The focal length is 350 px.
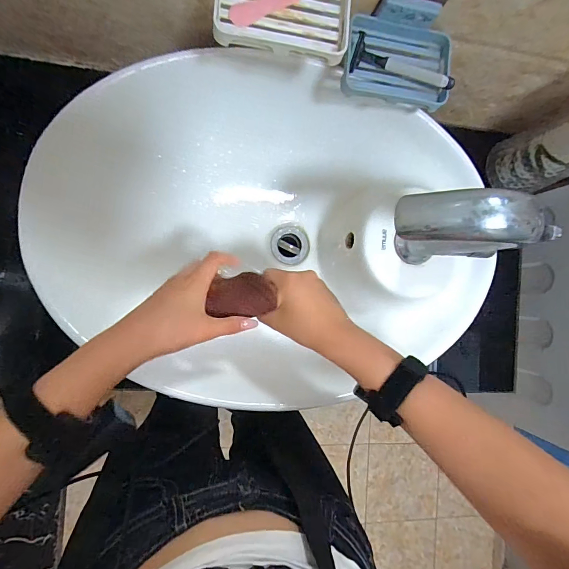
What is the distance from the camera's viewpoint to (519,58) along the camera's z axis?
454mm

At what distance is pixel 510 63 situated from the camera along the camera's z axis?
0.466 metres

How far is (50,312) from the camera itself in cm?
38.9

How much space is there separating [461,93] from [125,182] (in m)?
0.500

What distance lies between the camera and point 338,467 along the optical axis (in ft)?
4.212

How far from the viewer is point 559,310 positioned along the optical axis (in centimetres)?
59.3

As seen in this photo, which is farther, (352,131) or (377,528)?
(377,528)

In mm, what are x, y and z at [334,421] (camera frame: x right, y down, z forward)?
(185, 503, 1297)

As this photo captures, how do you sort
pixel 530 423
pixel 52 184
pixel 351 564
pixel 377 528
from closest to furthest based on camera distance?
pixel 351 564 < pixel 52 184 < pixel 530 423 < pixel 377 528

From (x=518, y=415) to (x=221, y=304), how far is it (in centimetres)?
61.2

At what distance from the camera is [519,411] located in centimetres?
64.7

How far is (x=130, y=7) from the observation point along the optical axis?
41.2 cm

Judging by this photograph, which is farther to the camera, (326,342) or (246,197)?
(246,197)

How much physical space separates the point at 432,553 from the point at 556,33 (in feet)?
5.381

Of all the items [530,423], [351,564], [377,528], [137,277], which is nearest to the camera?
[351,564]

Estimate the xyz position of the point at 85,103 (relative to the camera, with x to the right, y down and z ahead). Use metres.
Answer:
(-0.219, -0.199, 0.389)

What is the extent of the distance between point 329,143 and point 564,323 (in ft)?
1.592

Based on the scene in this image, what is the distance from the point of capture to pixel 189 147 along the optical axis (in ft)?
1.607

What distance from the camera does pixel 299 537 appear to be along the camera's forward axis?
0.314 metres

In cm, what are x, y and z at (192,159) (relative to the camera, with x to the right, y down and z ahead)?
(-13.0, -17.7, 50.0)

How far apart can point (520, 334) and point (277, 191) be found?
525 mm

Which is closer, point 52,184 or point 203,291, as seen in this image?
point 203,291

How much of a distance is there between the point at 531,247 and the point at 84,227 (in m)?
0.720
